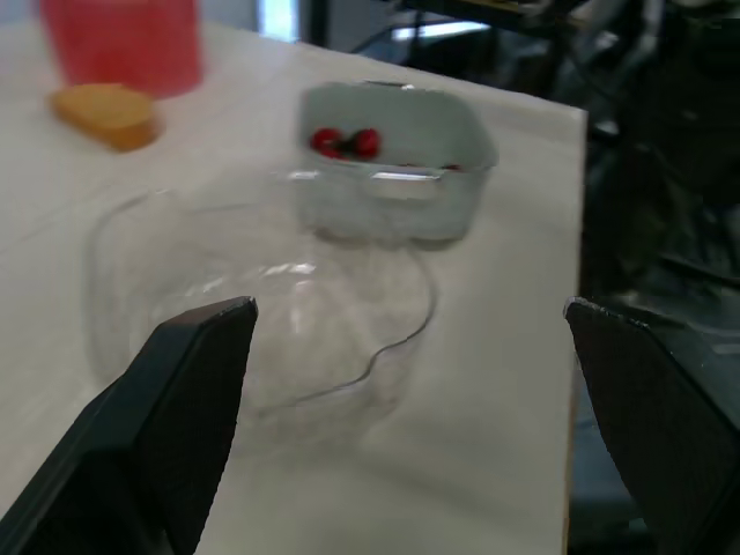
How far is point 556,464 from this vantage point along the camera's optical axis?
25.1cm

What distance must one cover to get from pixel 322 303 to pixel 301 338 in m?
0.033

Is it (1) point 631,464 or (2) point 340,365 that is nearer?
(1) point 631,464

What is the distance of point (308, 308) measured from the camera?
308 millimetres

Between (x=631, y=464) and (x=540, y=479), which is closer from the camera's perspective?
(x=631, y=464)

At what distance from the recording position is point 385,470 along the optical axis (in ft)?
0.766

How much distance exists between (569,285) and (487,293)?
0.076 m

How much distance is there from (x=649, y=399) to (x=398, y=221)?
0.900ft

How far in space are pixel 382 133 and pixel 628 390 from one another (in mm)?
389

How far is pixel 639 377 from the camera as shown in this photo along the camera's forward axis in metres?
0.073

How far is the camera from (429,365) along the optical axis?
0.939 feet

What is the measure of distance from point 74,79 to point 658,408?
1.965ft

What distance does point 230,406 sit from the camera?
0.083 meters

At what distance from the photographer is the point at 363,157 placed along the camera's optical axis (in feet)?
1.373

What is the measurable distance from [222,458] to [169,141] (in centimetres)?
44.2

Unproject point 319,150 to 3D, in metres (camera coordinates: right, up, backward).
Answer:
(-0.044, 0.111, -0.393)

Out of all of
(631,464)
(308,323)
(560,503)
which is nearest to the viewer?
(631,464)

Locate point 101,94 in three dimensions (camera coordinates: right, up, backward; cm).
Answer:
(-27.3, 18.7, -45.5)

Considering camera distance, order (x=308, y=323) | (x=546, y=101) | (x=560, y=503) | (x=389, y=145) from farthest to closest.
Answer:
(x=546, y=101) → (x=389, y=145) → (x=308, y=323) → (x=560, y=503)

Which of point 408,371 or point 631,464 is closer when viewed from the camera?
point 631,464

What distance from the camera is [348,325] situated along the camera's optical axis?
0.302 m

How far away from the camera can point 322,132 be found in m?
0.410

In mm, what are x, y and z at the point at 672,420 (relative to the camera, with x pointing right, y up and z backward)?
(43, -20, -65)
